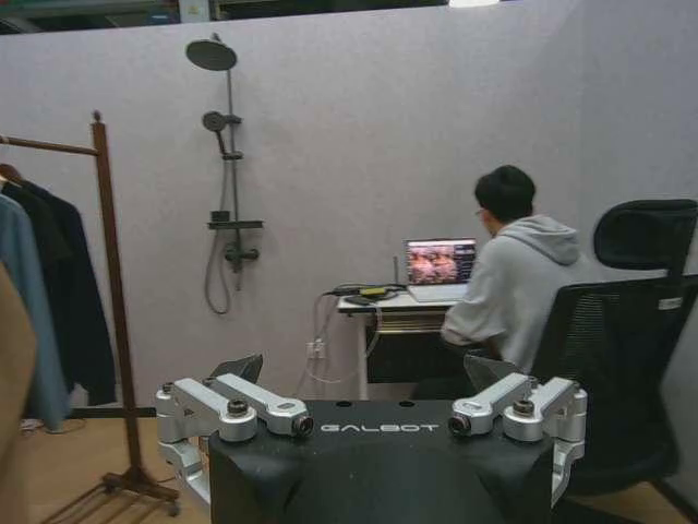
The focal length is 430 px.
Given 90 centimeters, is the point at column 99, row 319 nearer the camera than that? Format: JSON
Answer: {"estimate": false}
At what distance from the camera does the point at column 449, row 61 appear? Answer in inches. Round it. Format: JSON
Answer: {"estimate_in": 87}
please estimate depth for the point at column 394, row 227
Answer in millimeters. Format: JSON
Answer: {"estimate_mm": 2316}
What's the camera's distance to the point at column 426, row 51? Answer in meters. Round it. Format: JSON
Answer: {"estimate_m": 2.21}
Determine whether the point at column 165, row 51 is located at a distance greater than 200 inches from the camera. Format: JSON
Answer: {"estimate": false}
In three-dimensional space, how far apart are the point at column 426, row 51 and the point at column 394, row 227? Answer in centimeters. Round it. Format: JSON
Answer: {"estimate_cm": 93}
